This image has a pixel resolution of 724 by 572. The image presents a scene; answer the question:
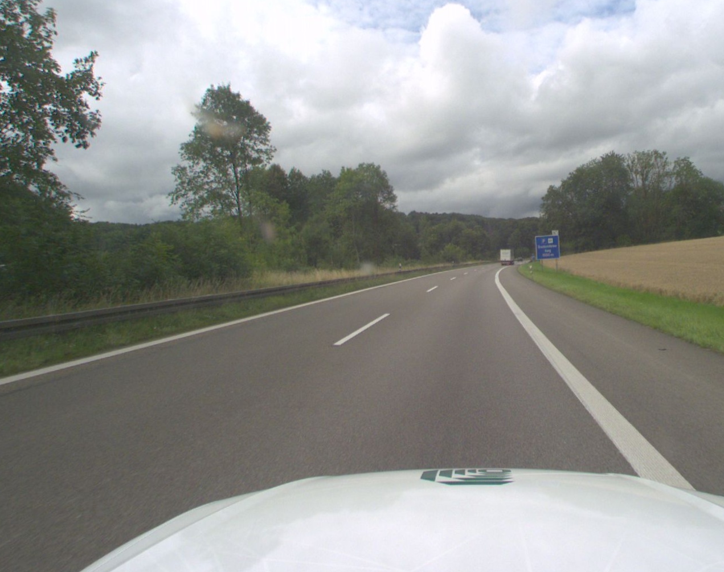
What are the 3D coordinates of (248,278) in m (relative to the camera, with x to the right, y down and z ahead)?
(-4.42, -0.35, 23.85)

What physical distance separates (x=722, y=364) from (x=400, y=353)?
16.3ft

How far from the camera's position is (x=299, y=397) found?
661 cm

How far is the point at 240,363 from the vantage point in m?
9.09

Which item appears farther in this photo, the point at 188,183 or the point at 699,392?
the point at 188,183

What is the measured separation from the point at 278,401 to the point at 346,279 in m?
24.7

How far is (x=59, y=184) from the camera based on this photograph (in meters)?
19.3

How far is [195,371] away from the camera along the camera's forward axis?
8.60 meters

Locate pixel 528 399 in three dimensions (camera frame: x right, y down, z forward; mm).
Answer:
(1868, 1242, 5956)

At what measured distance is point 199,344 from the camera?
459 inches

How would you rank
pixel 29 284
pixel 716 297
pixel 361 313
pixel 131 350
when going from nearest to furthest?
pixel 131 350, pixel 29 284, pixel 361 313, pixel 716 297

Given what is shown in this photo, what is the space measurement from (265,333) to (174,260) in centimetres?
817

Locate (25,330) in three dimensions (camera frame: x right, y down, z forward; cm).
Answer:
(-534, 68, 1022)

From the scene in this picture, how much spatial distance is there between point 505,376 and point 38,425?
16.7 ft

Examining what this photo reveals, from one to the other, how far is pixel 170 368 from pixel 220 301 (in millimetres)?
7989

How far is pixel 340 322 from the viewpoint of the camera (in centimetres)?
1460

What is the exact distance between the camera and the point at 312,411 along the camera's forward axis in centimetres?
597

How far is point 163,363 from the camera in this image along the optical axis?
9.56m

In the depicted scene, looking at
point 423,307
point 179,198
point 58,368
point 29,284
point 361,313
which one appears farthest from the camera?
point 179,198

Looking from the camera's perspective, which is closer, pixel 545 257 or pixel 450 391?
pixel 450 391

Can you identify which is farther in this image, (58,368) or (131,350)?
(131,350)

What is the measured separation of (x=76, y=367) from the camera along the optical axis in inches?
376

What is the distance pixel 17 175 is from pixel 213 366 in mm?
13039
